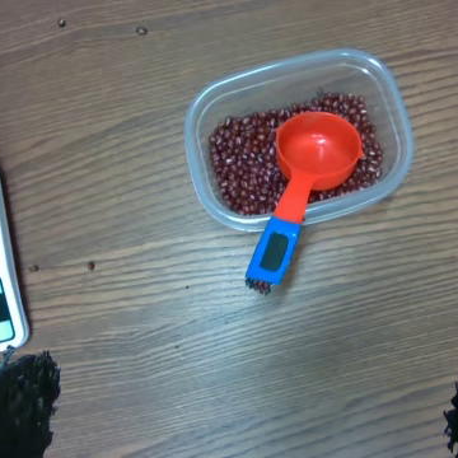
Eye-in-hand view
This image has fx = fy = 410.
gripper move toward the bowl at (280, 83): Right: 1.3 centimeters, up: 4.0 centimeters, forward: 26.4 centimeters.
depth of the orange scoop at (319, 152): 33.4 centimeters.
TCP lateral offset to the orange scoop at (319, 152): Right: 4.6 centimeters.
